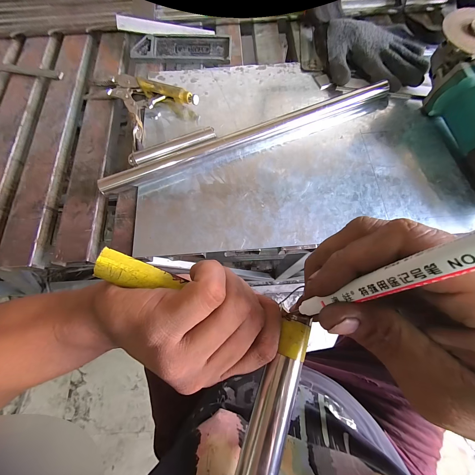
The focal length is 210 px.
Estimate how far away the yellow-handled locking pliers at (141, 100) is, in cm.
35.5
